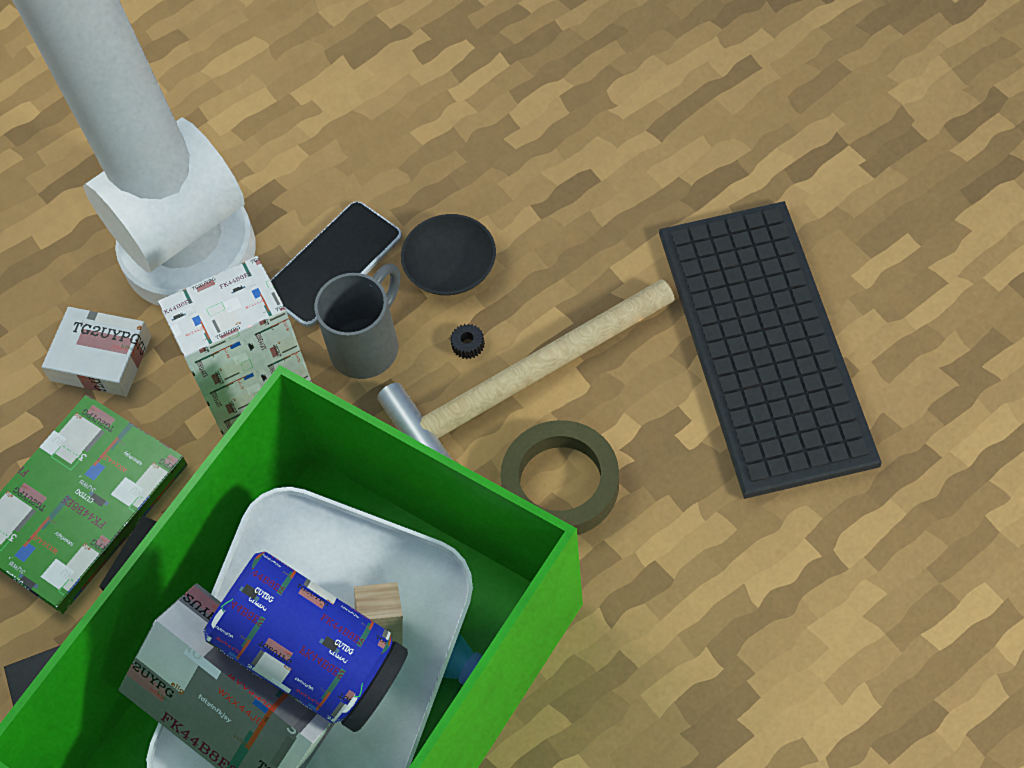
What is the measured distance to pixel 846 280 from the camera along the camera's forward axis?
5.320ft

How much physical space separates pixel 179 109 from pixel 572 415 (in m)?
0.569

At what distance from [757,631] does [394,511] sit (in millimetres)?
349

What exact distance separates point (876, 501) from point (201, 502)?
60.6 centimetres

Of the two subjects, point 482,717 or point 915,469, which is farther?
point 915,469

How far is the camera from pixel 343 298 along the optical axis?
5.226ft

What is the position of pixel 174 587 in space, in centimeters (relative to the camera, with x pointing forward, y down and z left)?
(142.7, 17.6, 29.2)

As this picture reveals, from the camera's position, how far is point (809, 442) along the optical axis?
4.992 feet

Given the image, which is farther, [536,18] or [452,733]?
[536,18]

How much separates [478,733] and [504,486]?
249 mm

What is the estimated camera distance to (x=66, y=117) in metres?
1.786

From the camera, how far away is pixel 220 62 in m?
1.808

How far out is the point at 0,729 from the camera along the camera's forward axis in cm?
128.2

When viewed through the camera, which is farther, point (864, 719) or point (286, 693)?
point (864, 719)

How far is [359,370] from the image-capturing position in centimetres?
159.0

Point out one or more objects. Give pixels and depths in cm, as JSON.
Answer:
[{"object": "box", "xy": [233, 337], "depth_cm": 145.0}, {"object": "jar", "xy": [306, 642], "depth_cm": 125.0}]

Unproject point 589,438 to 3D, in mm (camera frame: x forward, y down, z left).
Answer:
(1531, 51, -72)

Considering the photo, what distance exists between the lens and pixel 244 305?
4.786ft
